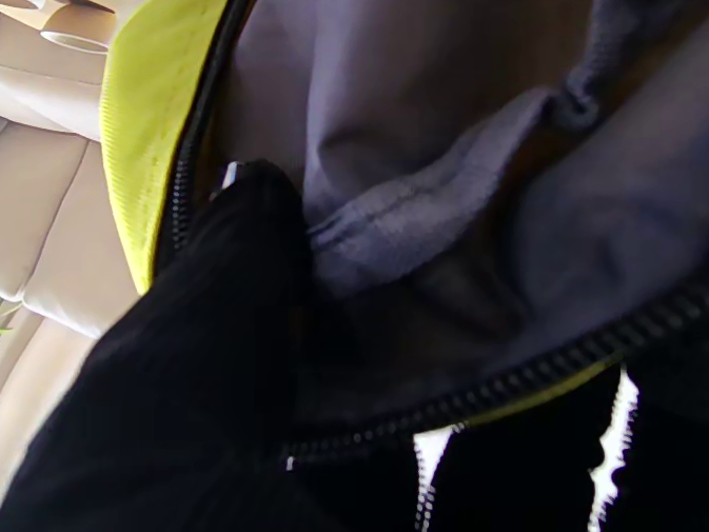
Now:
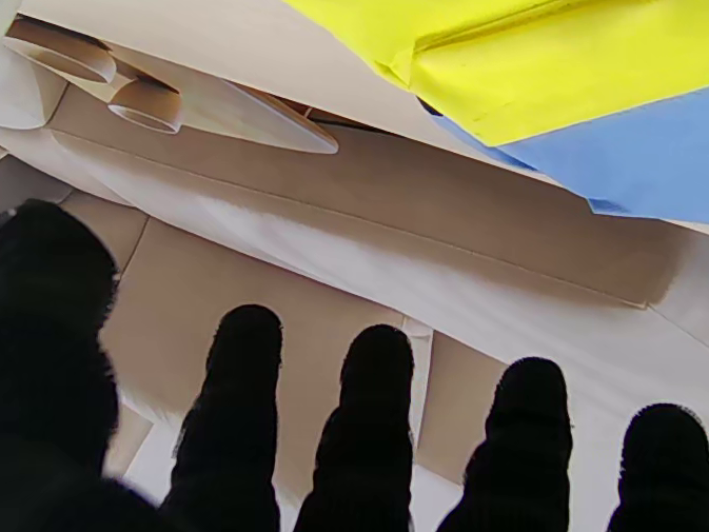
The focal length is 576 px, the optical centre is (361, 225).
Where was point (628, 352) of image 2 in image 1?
hidden
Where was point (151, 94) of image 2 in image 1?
[85, 17]
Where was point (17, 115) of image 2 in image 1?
out of view
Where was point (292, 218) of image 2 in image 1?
hidden
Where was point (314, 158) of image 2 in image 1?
hidden
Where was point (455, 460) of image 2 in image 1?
hidden
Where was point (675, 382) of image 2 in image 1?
hidden
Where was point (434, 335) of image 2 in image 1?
hidden
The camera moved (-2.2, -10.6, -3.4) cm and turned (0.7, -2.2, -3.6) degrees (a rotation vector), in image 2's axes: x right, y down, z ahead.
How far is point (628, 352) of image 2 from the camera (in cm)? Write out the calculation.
Same point in image 1: hidden, so can't triangulate
Depth ≈ 52.6 cm
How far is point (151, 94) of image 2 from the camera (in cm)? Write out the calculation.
Same point in image 1: (85, 17)
Lens distortion: small
Without the rotation = (85, 17) rotated by (-0.7, 2.2, 3.6) degrees = (126, 13)
Disparity in y = 13 − 94 = -81 px
Pixels from centre = 13 − 225 = -212 px
Depth = (focal length × move down − pixels from centre × move ahead) / disparity = (576 × (-10.6) − (-212) × (-3.4)) / (-81) = (-6105.6 − 720.8) / (-81) = -6826.4 / (-81) = 84.3 cm
